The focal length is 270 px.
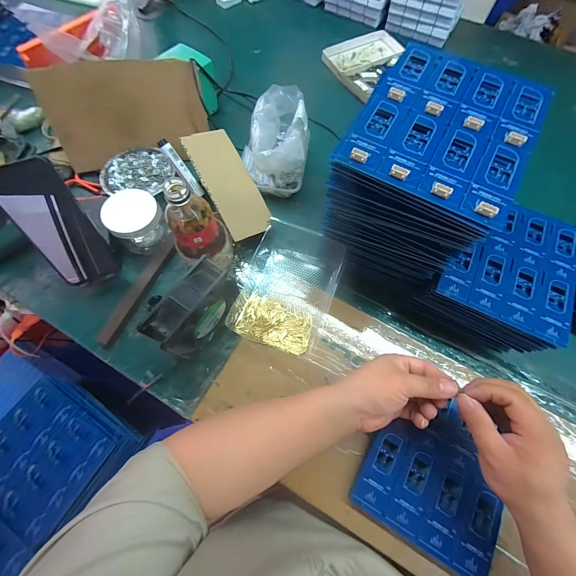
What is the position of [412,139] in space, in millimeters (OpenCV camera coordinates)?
(125, -148, 268)

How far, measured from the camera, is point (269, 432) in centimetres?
31.1

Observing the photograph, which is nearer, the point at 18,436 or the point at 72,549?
the point at 72,549

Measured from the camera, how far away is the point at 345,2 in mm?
700

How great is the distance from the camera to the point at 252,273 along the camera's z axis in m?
0.445

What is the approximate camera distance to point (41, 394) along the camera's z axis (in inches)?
18.65

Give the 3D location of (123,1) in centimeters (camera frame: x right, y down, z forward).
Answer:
(-26.9, -46.8, 43.7)

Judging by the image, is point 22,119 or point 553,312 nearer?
point 553,312

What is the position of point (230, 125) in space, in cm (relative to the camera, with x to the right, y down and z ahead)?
(-13.3, -37.9, 62.3)

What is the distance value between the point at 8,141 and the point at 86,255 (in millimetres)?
345

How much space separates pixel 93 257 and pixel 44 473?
36.5cm

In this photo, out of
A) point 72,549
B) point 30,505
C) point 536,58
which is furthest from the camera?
point 536,58

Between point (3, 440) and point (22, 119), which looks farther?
point (22, 119)

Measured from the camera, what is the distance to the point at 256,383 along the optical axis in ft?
1.262

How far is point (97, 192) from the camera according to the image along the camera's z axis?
0.497m

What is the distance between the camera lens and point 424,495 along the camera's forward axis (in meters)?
0.325

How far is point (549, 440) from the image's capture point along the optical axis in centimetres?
24.3

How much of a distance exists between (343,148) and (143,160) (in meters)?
0.397

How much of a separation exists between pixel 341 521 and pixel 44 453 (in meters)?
0.483

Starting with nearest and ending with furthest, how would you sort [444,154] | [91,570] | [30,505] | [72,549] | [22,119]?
[91,570]
[72,549]
[444,154]
[30,505]
[22,119]

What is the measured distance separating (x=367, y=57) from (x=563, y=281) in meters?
0.669

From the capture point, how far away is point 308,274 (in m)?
0.447

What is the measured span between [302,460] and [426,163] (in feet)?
1.138
